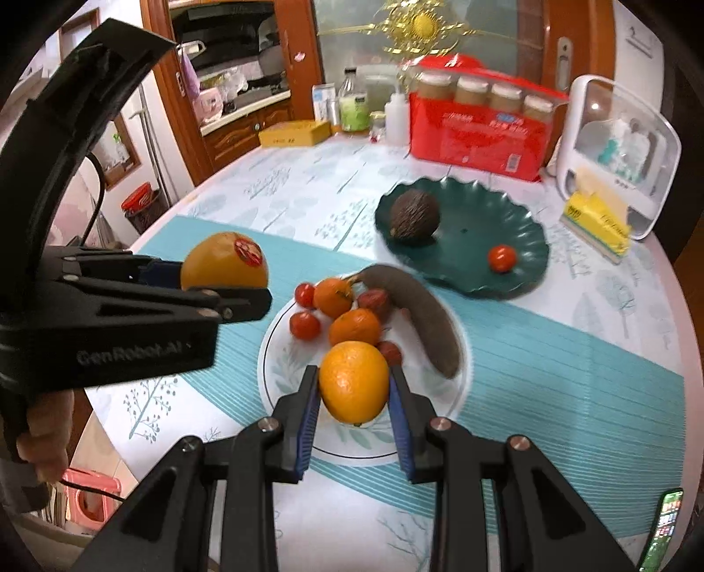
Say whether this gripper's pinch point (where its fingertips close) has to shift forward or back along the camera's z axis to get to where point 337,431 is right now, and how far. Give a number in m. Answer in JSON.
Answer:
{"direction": "forward", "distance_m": 0.075}

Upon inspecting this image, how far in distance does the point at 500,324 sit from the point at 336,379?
0.717 ft

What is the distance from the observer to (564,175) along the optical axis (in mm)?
359

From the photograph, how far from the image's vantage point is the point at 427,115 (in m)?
0.394

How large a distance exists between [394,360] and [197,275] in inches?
6.26

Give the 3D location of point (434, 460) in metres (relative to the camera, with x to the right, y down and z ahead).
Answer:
(0.023, 0.044, 0.064)

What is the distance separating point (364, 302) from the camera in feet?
0.821

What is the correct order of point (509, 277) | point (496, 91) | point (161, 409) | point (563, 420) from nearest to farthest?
point (563, 420) < point (161, 409) < point (509, 277) < point (496, 91)

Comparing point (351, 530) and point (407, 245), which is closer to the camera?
point (351, 530)

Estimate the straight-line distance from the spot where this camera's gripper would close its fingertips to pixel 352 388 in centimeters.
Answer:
3.1

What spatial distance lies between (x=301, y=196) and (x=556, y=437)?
0.488 meters

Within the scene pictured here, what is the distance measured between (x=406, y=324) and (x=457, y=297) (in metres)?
0.068

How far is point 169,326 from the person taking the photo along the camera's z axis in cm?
6.1

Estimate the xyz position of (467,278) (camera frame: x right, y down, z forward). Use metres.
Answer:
(0.129, -0.027, 0.281)

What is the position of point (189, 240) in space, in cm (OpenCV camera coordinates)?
(-28.5, -10.9, 39.8)

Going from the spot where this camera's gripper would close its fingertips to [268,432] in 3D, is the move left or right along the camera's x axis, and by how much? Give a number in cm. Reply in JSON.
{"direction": "left", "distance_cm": 2.6}

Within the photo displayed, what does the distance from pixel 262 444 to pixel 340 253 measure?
0.285 metres

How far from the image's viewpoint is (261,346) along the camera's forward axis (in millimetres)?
260

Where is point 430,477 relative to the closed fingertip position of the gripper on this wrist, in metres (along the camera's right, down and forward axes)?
(0.021, 0.013, -0.067)

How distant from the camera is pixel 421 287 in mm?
249

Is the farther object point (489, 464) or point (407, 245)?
point (407, 245)

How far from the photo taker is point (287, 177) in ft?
1.609

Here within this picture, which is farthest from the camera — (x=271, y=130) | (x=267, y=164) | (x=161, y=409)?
(x=271, y=130)

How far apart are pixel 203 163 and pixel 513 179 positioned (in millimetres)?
1375

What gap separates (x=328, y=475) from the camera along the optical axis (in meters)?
0.182

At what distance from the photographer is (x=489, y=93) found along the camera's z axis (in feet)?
1.072

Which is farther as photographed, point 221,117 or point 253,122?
point 253,122
